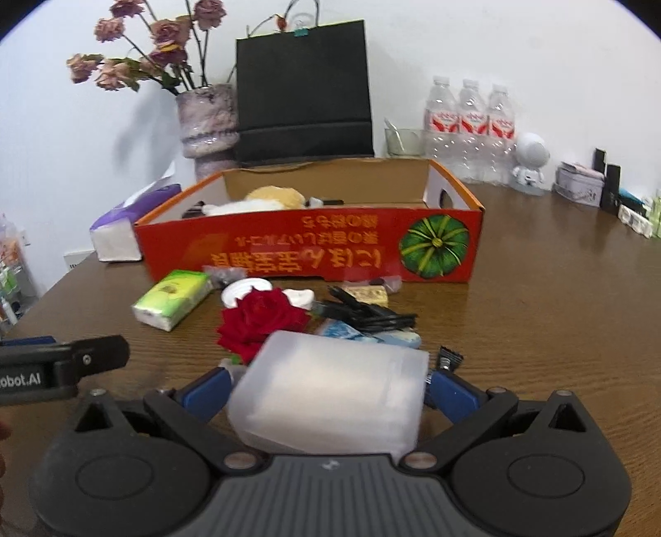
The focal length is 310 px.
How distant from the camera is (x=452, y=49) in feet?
1.464

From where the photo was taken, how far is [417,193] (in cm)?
43.5

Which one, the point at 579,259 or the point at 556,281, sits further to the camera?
the point at 579,259

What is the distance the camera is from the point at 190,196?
36.0 cm

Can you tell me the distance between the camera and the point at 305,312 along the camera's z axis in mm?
207

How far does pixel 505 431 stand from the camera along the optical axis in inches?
2.92

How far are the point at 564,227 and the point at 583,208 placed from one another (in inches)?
8.08

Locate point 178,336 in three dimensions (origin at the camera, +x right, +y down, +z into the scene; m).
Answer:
(-0.126, 0.032, 0.228)

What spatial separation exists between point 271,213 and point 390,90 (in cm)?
49.6

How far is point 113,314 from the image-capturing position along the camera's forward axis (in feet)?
0.859

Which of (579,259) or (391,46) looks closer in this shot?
(579,259)

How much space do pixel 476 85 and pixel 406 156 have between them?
0.738 feet

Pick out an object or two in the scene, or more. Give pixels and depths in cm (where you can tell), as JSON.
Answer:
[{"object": "blue packet", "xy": [372, 335]}, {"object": "translucent plastic box", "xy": [331, 388], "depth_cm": 11.7}, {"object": "green tissue pack", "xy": [174, 299], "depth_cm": 23.8}, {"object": "razor", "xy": [448, 355], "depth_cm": 18.5}, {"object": "orange cardboard box", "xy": [174, 243], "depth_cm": 26.6}]

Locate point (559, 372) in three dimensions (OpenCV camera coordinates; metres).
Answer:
(0.158, 0.052, 0.167)

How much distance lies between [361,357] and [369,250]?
0.139m

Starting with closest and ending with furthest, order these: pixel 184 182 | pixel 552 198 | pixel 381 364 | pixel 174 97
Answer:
1. pixel 381 364
2. pixel 552 198
3. pixel 174 97
4. pixel 184 182

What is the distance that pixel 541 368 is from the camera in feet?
0.567

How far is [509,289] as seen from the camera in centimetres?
25.1
